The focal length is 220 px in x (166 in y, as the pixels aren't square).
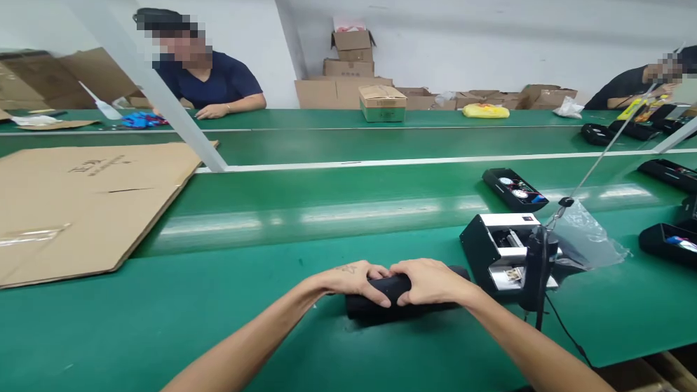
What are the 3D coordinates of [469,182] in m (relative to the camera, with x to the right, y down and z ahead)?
(0.425, -0.064, 0.704)

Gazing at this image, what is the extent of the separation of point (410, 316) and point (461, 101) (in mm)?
3031

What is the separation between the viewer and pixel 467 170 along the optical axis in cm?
75.3

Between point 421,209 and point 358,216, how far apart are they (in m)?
0.19

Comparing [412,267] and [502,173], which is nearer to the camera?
[412,267]

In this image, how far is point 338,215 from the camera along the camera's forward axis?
0.65m

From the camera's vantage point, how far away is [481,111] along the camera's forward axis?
1.20 m

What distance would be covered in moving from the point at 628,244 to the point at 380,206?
714mm

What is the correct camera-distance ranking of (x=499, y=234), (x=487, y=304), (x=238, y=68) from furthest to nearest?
(x=238, y=68) → (x=499, y=234) → (x=487, y=304)

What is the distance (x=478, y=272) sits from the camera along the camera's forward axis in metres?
0.42

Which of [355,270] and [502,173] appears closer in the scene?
[355,270]

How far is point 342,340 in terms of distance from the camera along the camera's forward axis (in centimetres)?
42.0

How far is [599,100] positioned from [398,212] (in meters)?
2.43

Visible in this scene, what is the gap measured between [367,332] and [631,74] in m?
2.85

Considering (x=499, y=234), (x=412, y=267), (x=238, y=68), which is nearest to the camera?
(x=412, y=267)

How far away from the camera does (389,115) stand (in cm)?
114.1

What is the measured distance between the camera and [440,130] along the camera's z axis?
1.12 metres

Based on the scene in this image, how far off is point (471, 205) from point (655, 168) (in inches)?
35.64

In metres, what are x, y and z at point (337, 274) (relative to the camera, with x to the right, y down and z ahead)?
(-0.015, 0.167, 0.368)

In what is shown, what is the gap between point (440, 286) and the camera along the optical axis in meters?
0.30

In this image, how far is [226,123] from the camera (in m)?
1.35

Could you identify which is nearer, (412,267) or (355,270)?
(412,267)

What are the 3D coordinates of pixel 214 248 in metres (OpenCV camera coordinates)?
(-0.302, 0.163, 0.599)
